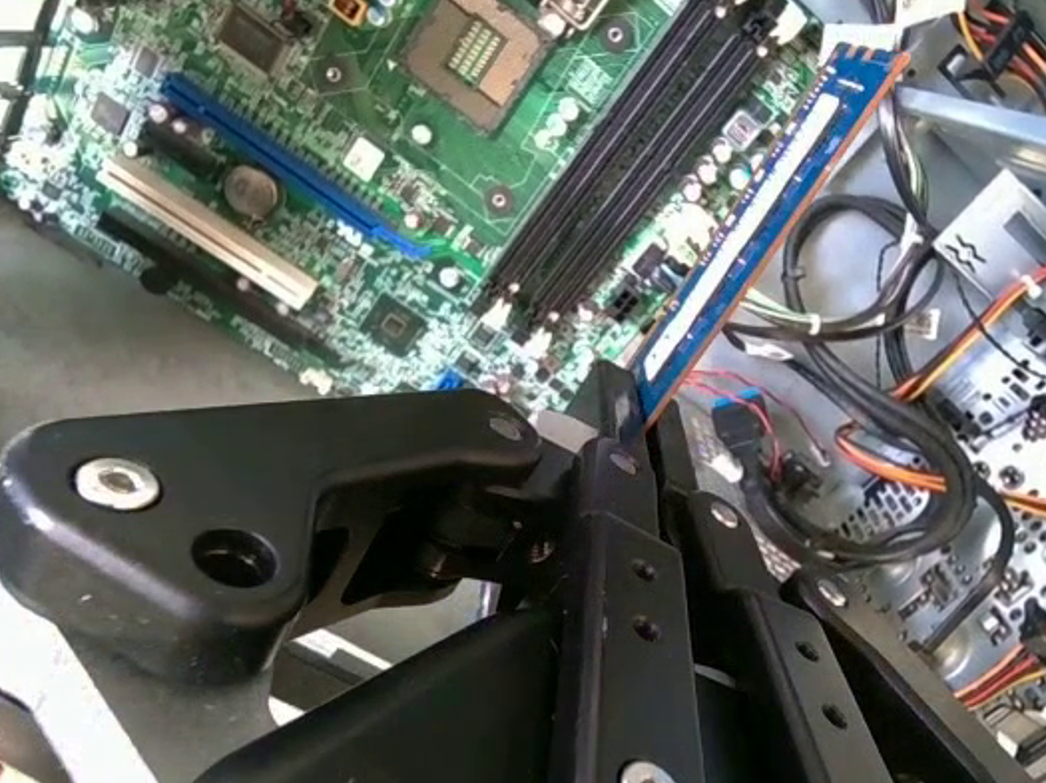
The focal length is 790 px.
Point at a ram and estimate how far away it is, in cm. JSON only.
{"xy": [778, 212], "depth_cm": 13.8}
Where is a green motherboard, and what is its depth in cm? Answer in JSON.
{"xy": [295, 92], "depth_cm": 29.9}
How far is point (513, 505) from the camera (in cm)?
10.7
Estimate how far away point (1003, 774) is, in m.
0.089
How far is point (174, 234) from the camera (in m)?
0.322
